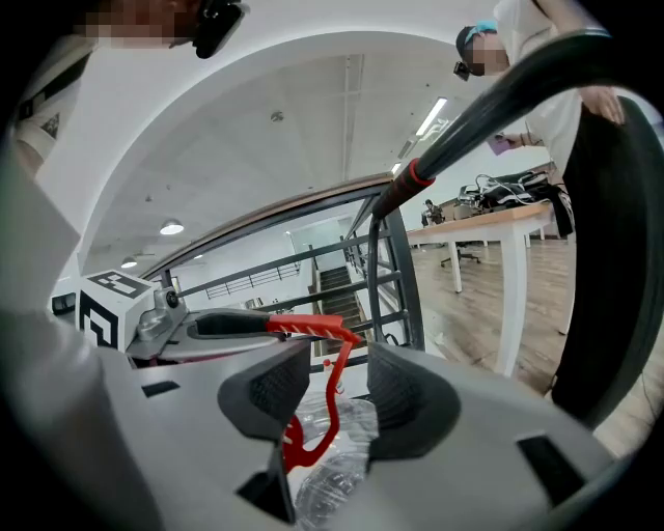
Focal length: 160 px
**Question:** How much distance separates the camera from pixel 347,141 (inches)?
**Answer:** 134.8 in

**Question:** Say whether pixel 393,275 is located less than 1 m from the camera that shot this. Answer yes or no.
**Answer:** yes

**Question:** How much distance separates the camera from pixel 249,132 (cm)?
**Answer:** 242.9 cm

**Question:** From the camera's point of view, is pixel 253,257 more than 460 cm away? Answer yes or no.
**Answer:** yes

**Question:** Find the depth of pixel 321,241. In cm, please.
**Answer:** 719.9 cm

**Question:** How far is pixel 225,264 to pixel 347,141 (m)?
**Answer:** 7.273 m

